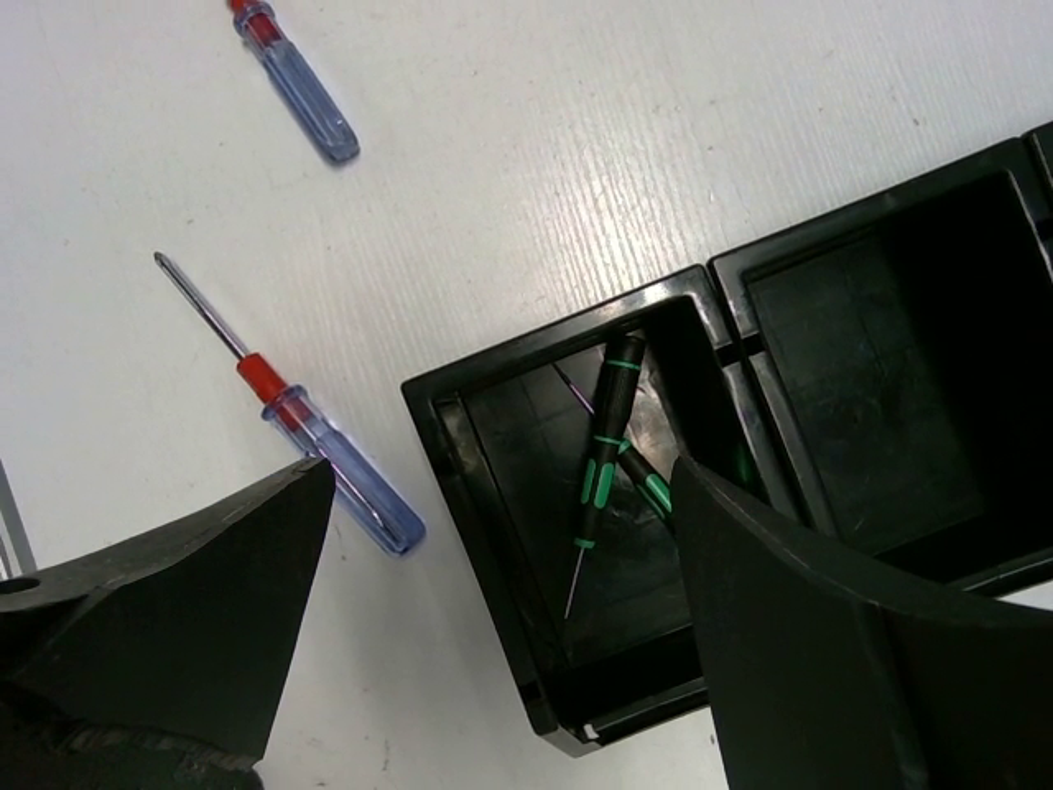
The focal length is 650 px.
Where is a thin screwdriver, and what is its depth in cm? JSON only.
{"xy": [371, 501], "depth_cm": 30.4}
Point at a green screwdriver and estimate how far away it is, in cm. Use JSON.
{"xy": [622, 357], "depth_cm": 28.9}
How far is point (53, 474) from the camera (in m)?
0.325
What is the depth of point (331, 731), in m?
0.321
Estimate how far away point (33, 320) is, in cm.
32.4
